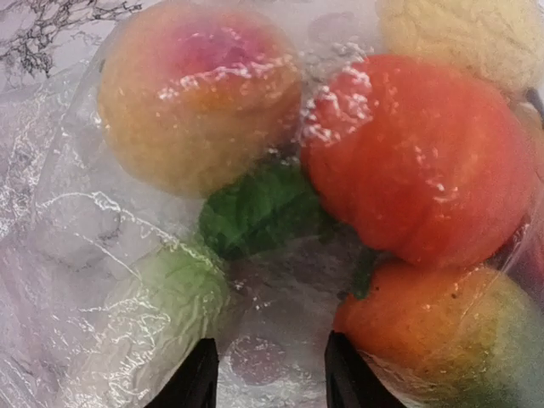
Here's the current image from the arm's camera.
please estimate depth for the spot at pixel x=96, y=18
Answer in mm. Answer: 178 millimetres
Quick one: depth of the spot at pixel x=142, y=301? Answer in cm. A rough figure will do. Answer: 13 centimetres
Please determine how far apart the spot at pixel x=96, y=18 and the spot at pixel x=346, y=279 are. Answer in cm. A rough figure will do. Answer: 26 centimetres
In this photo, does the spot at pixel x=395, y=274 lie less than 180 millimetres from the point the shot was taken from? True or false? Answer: true
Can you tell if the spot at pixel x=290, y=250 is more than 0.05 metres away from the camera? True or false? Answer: true
